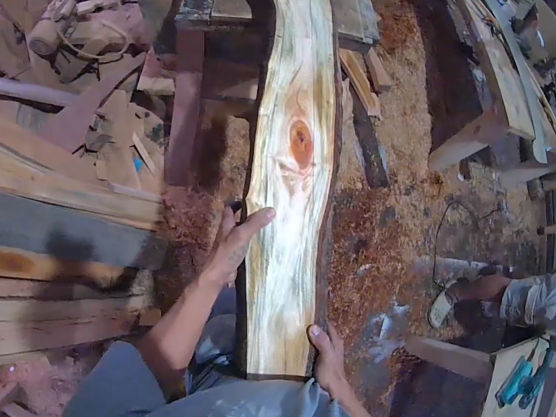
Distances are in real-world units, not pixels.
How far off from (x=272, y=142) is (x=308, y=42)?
0.24m

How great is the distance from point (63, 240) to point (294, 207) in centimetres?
80.1

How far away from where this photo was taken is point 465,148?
1.73 metres

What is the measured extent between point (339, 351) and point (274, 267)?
7.50 inches

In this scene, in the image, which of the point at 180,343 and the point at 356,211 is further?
the point at 356,211

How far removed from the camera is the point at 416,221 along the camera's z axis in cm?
160.9

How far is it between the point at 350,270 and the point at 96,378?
1.37m

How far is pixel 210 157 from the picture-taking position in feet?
4.92

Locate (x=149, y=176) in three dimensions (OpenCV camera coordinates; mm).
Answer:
(-634, -155, 1393)

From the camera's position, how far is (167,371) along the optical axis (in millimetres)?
373

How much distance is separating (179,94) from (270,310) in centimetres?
105.1

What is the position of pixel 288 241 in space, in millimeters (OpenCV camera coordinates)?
(18, 52, 479)

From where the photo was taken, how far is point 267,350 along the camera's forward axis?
1.472 ft

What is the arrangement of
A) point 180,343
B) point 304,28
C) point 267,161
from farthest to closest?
point 304,28 > point 267,161 > point 180,343

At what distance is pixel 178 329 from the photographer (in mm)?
393

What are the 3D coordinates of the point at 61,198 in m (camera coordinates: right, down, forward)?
(-0.686, -0.028, 0.785)

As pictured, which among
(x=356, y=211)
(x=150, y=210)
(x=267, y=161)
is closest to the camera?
(x=267, y=161)

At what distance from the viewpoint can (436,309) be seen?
4.920ft

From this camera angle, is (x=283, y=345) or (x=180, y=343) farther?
(x=283, y=345)

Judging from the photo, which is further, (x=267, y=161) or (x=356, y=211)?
(x=356, y=211)

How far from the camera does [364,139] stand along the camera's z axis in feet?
5.18

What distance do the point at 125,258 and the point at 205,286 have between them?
790 mm

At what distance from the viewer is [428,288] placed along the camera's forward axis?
1545 mm
